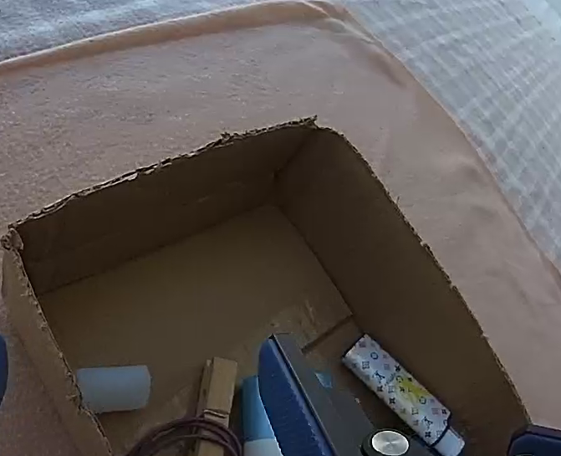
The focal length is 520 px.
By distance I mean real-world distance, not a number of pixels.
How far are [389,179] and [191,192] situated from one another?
0.179 m

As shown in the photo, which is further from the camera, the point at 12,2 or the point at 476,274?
the point at 476,274

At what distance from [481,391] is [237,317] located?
0.131 m

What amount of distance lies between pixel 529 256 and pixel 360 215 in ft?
0.767

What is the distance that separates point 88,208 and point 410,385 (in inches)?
7.04

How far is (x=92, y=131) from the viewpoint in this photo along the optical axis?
262mm

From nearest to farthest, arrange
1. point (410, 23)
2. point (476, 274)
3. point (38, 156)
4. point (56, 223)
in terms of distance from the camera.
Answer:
point (56, 223) < point (38, 156) < point (476, 274) < point (410, 23)

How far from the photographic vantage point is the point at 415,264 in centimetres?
24.7

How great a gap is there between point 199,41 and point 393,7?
0.299 metres

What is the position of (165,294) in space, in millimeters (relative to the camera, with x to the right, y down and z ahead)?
(-52, 31, 231)

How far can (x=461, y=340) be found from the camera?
0.241 m

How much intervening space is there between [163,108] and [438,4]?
0.491 metres

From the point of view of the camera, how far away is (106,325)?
210 millimetres

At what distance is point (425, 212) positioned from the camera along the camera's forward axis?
362 mm

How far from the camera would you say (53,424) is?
0.601ft

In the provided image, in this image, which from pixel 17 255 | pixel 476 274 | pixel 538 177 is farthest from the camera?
pixel 538 177

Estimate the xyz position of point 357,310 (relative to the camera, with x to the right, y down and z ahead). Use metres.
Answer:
(0.043, 0.044, 0.276)

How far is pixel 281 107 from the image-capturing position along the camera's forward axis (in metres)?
0.344

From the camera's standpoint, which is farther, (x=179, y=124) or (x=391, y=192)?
(x=391, y=192)

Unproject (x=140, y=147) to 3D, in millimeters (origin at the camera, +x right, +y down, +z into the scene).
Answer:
(-76, -44, 272)

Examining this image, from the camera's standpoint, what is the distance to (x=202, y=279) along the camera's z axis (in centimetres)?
24.4

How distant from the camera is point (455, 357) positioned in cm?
24.5

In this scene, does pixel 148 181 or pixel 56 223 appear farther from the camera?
pixel 148 181
